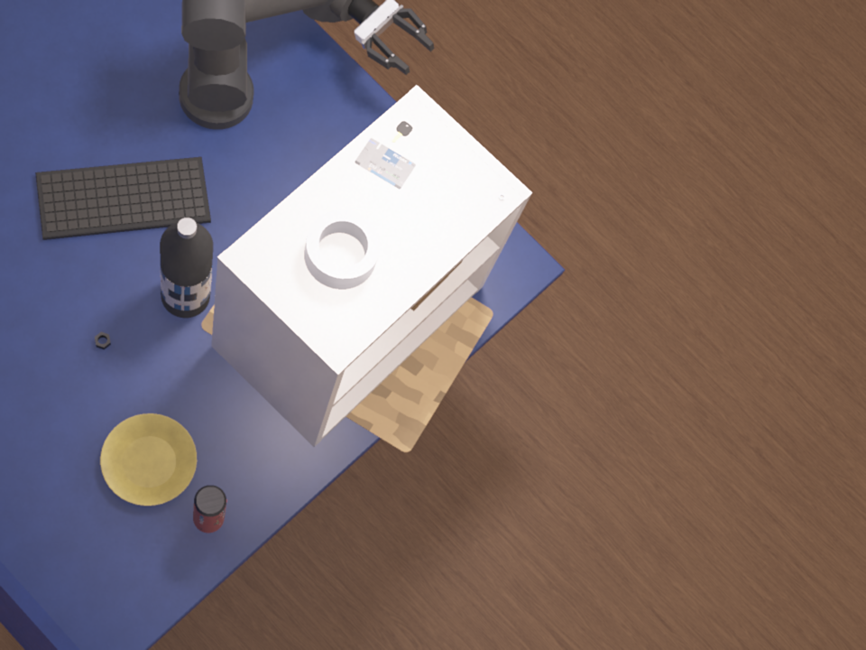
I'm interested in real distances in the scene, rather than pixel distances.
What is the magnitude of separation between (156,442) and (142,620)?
305 mm

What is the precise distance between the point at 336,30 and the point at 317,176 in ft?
5.094

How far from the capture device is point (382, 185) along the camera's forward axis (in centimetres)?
238.6

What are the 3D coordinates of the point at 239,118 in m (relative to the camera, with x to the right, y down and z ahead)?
(-0.362, -0.386, 2.824)

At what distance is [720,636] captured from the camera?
346.0 cm

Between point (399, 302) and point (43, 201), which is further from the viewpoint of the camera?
point (43, 201)

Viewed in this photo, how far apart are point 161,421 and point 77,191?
0.458 metres

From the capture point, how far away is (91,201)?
2.727 m

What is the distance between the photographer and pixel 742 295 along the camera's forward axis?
148.26 inches

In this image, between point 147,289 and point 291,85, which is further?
point 291,85

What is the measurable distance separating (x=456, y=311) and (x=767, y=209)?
1.380 metres

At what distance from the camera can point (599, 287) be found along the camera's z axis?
371.0 centimetres

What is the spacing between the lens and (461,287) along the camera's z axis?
278.6cm

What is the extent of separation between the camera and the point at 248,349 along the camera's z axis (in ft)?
8.303

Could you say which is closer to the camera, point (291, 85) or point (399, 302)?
point (399, 302)

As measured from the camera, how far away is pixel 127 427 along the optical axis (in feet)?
8.524

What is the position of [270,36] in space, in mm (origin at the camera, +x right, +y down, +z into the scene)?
(-315, -558, 2919)
